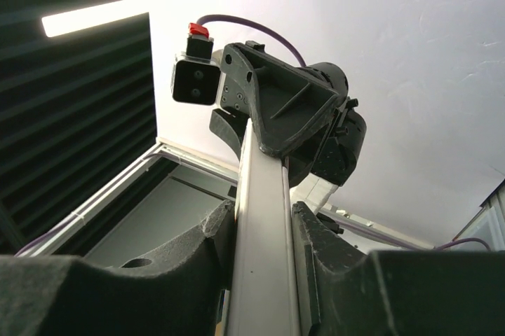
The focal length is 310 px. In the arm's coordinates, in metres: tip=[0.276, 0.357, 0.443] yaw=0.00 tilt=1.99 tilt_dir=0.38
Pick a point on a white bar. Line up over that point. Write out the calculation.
White bar: pixel (264, 230)
Spot straight below the gripper: (262, 206)
Gap right in the picture ≈ -0.012 m
Gap up in the picture ≈ -0.015 m
Picture right, in the arm's axes = (cos(yaw), sin(yaw)) = (cos(0.00), sin(0.00)) = (1.000, 0.000)
Picture up, in the arm's axes = (-sin(yaw), cos(yaw)) = (0.000, 1.000)
Move = gap right × picture right + gap up × picture up = -0.012 × (1.000, 0.000) + (-0.015) × (0.000, 1.000) = (-0.012, -0.015) m
Target = tip + move = (0.276, 0.357) + (-0.012, -0.015) = (0.264, 0.342) m
Length of the move = √((-0.012)² + (-0.015)²) = 0.019 m
Lined up to begin with (within 0.02 m)? 0.019 < 0.02, so yes
